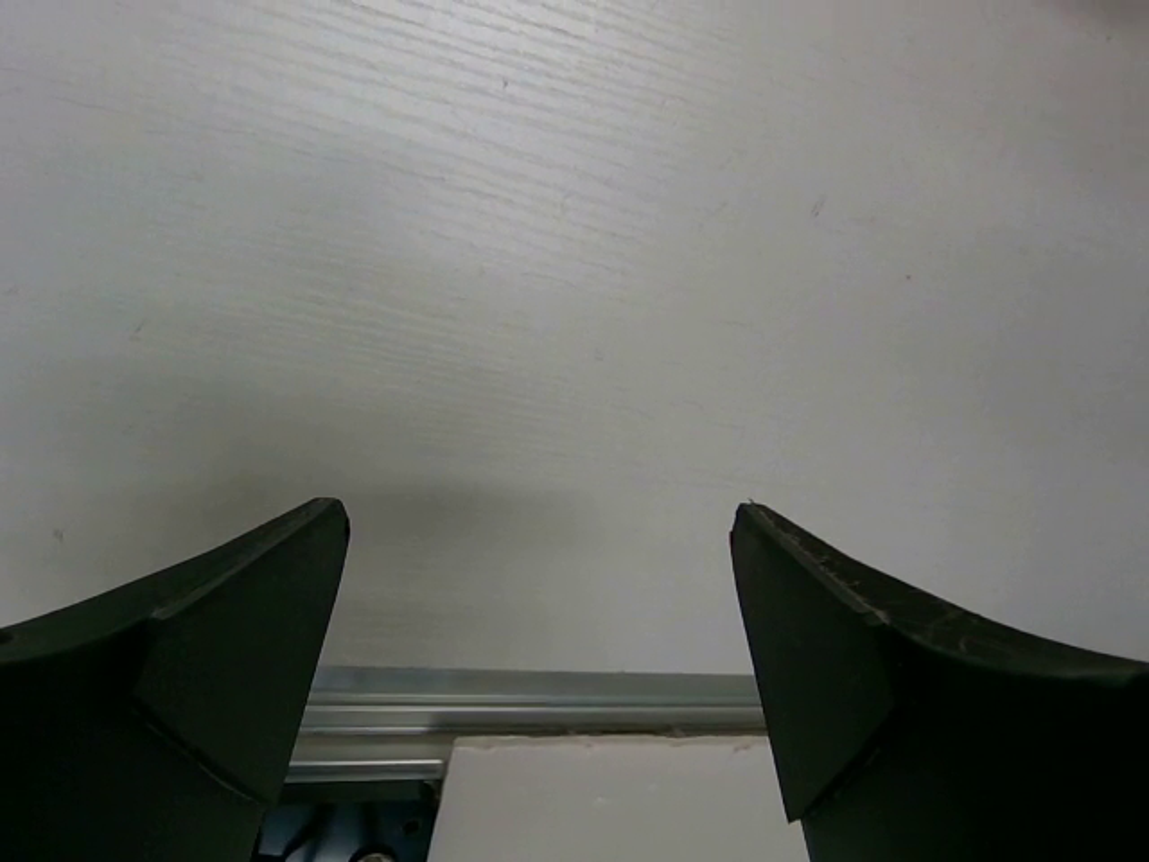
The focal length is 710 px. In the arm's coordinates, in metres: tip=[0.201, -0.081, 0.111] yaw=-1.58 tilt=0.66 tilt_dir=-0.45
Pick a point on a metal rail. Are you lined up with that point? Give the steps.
Metal rail: pixel (377, 726)
Spot straight below the gripper: (453, 401)
Gap right in the image ≈ -0.035 m
Gap up in the image ≈ -0.138 m
Image right, in the arm's axes = (cos(yaw), sin(yaw)) = (cos(-1.58), sin(-1.58)) = (-0.009, -1.000)
Image up, in the arm's axes = (-sin(yaw), cos(yaw)) = (1.000, -0.009)
Move = gap right * image right + gap up * image up = -0.035 * (-0.009, -1.000) + (-0.138) * (1.000, -0.009) = (-0.138, 0.036) m
New position = tip + move = (0.201, -0.081) + (-0.138, 0.036) = (0.063, -0.045) m
Distance to move = sqrt((-0.138)^2 + 0.036^2) = 0.143 m
Lined up (within 0.02 m)? 0.143 >= 0.02, so no
